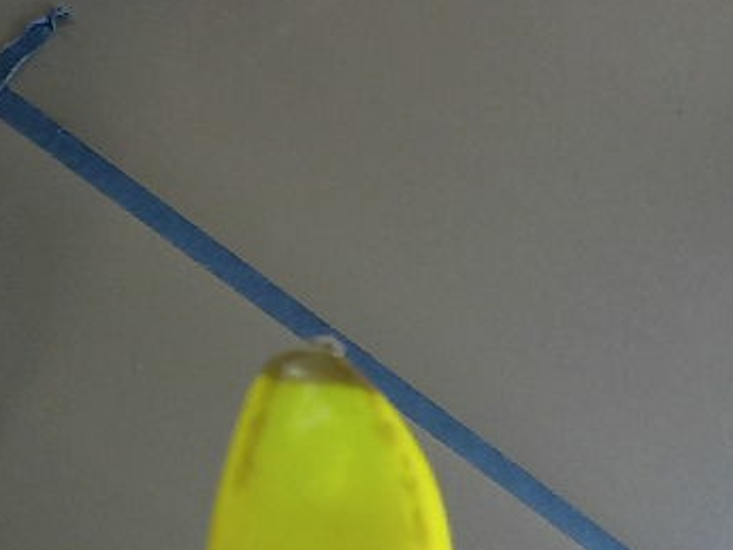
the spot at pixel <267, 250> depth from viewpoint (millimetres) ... 344
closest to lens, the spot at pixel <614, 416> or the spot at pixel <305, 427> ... spot at pixel <305, 427>
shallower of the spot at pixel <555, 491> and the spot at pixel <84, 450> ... spot at pixel <84, 450>
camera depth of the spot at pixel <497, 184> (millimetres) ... 378
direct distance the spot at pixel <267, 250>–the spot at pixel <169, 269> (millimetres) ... 35
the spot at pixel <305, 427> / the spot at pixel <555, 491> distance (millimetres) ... 241
